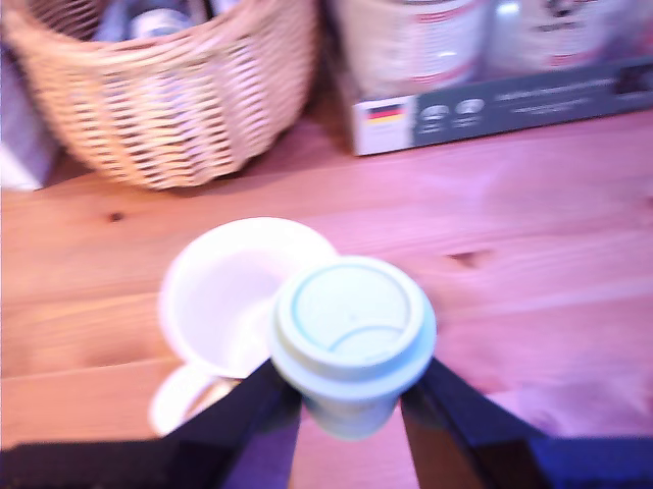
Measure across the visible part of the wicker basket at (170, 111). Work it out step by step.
Real size: about 18.2 cm
Edges: (35, 94), (306, 94)
Size in the image = 306 - 35 = 271 px
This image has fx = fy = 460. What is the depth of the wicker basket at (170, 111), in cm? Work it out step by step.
Depth = focal length * real size / size in the image = 460 * 18.2 / 271 = 30.9 cm
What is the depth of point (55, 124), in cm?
30.3
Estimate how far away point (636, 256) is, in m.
0.30
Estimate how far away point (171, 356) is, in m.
0.28
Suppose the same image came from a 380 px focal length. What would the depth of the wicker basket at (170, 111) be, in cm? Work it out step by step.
Depth = focal length * real size / size in the image = 380 * 18.2 / 271 = 25.5 cm
